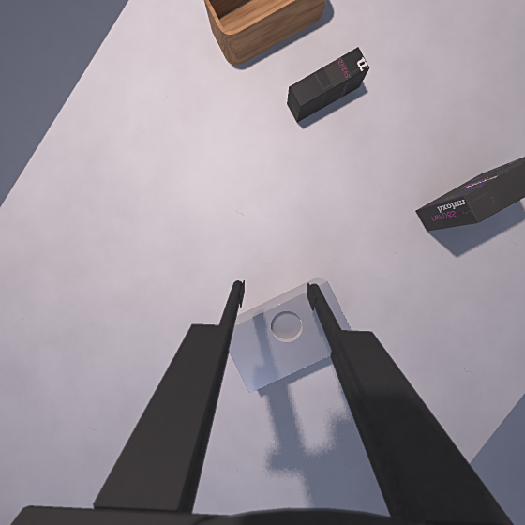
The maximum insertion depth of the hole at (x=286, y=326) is 7 mm.
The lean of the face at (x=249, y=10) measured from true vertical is 90 degrees.
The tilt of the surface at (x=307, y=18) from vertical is 0 degrees.
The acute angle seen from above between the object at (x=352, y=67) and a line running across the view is 28 degrees.
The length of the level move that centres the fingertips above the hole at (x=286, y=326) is 46 mm.
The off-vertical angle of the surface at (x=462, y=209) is 0 degrees.
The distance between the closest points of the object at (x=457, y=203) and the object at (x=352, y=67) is 151 mm.
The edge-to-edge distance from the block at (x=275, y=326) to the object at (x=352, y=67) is 177 mm.
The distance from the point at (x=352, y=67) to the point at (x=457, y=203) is 167 mm.
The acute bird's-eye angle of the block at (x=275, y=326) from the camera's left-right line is 26 degrees.
